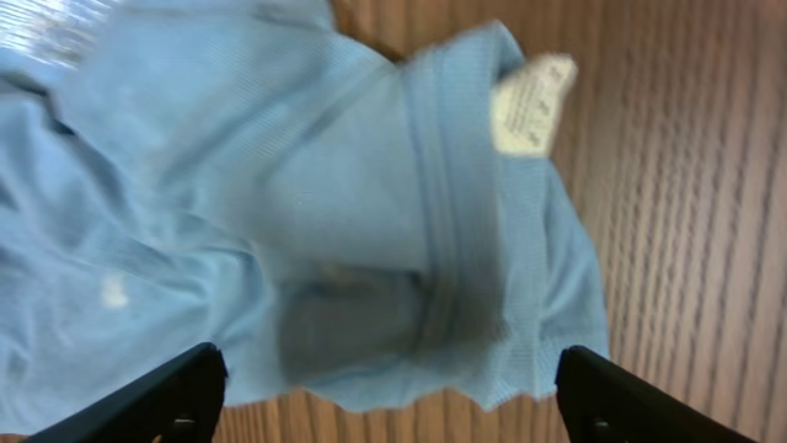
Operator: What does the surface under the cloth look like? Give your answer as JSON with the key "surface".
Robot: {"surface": "brown wood grain"}
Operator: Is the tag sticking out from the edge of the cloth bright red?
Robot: No, it's whitish or cream.
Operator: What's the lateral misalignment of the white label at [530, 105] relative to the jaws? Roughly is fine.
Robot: 40 millimetres to the right, roughly.
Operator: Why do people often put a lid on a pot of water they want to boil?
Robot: A lid traps heat, so the water boils sooner.
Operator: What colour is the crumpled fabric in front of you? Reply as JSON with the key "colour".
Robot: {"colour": "light blue"}
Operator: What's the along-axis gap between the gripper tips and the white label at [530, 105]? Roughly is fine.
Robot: Roughly 45 millimetres.
